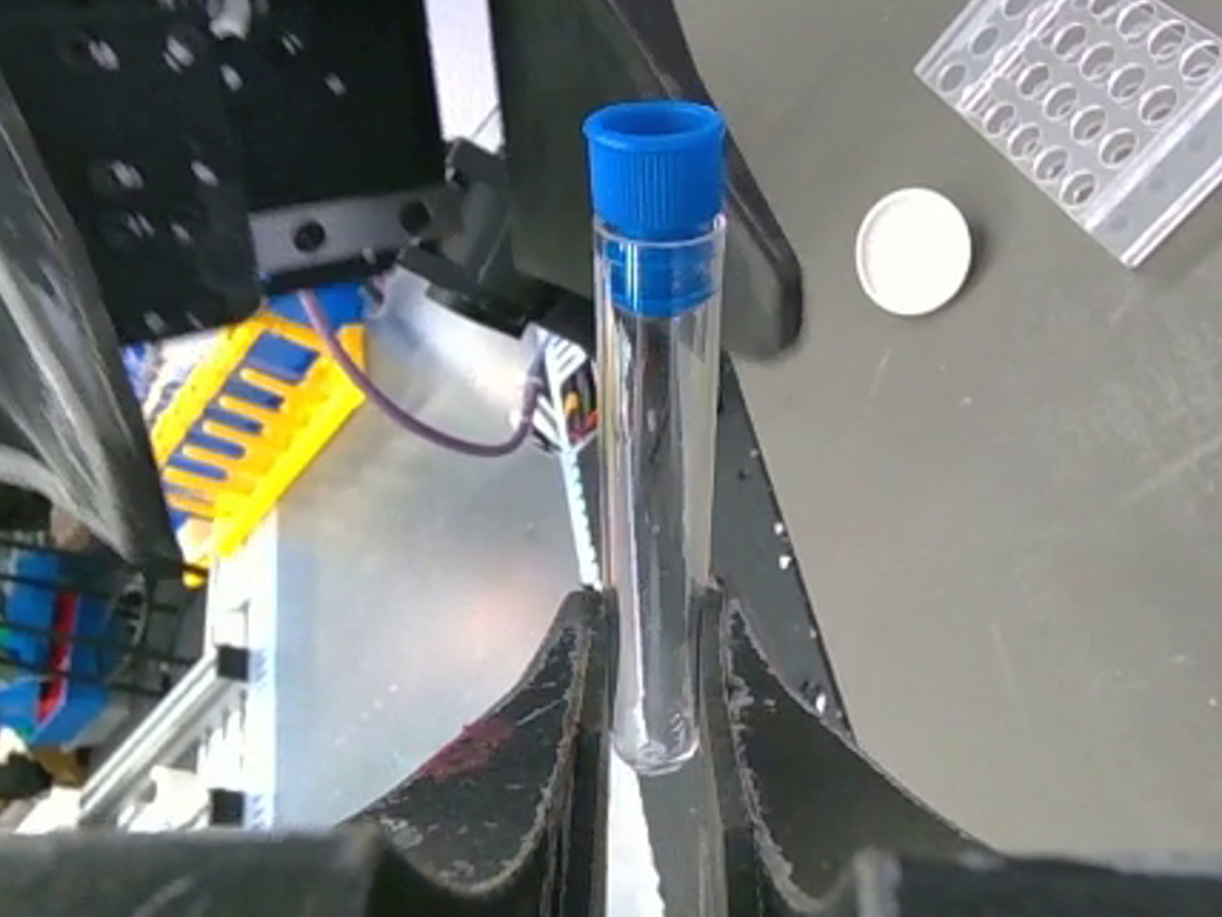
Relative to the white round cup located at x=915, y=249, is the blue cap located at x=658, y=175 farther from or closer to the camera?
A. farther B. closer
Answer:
B
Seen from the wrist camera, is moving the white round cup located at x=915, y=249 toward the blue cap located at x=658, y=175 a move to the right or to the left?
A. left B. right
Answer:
A
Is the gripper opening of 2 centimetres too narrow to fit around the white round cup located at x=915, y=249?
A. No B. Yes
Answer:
B
